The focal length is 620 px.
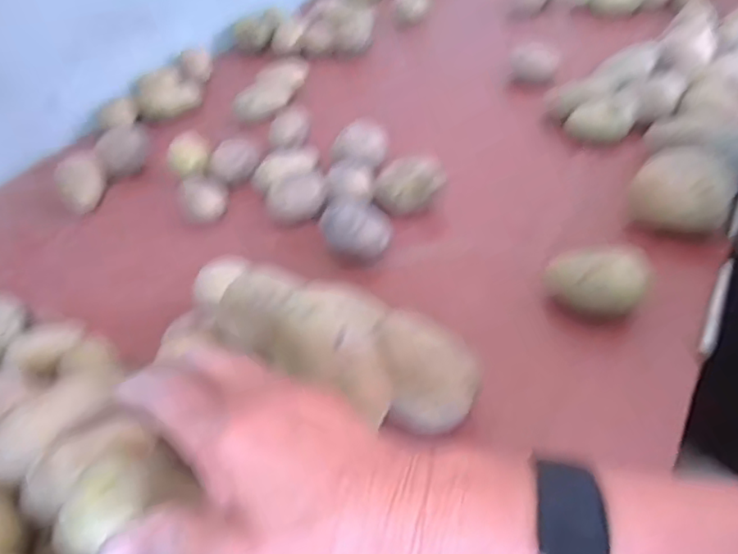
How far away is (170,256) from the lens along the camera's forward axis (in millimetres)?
645

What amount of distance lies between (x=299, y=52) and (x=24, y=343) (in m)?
0.61

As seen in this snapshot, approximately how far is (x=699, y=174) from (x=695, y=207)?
34 millimetres

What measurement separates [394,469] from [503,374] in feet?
0.83

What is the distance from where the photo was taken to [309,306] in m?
0.38

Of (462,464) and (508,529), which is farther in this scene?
(462,464)

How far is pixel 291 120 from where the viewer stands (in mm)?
740

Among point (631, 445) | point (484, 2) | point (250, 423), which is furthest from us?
point (484, 2)

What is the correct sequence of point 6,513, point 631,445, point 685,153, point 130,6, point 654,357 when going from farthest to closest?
point 130,6 → point 685,153 → point 654,357 → point 631,445 → point 6,513

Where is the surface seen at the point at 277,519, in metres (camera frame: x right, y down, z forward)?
(-0.034, 0.090, 0.230)

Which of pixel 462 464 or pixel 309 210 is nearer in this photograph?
pixel 462 464

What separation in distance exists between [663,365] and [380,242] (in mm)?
258

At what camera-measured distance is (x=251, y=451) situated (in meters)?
0.24

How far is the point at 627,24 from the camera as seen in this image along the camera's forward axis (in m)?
1.01

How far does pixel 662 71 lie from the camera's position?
720mm

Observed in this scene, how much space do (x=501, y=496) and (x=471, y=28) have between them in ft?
3.26

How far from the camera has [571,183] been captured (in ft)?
2.17

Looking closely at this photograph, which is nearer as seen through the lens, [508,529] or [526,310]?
[508,529]

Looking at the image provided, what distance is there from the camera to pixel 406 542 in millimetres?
225

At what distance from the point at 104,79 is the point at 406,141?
433 millimetres

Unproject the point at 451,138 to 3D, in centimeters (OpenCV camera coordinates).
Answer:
(10.2, -17.2, 77.1)

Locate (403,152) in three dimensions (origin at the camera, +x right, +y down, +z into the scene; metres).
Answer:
(0.044, -0.156, 0.782)

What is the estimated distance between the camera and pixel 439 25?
107.5 cm
